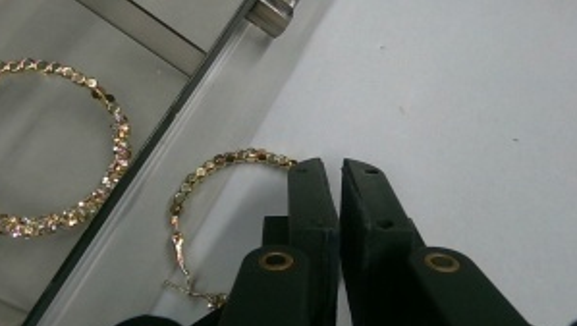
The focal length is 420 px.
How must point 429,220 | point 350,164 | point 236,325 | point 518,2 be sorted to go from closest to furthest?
point 236,325 → point 350,164 → point 429,220 → point 518,2

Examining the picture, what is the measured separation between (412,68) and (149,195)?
0.089 metres

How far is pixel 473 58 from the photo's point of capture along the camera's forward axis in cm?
13.7

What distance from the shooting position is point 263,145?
0.120 meters

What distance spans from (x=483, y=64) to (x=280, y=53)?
0.067 m

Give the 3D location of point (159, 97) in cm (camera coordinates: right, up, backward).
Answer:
(-3.8, 1.9, -12.3)

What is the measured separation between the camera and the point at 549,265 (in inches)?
4.57

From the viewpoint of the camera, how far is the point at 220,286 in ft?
0.349

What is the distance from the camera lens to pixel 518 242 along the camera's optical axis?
0.118 m

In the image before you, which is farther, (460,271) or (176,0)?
(176,0)

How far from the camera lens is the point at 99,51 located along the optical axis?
126 millimetres

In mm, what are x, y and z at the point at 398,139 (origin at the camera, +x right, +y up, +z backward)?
(33, 7, -125)

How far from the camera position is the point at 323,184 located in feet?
0.297

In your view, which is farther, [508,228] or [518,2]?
[518,2]

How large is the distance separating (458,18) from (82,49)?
0.122m

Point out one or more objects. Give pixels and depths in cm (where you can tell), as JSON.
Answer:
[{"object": "pulled-out smoky plastic drawer", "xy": [176, 118], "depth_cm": 12.1}, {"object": "gold hoop earring", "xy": [207, 172]}]

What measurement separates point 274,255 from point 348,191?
0.089ft

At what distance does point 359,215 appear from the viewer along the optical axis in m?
0.079
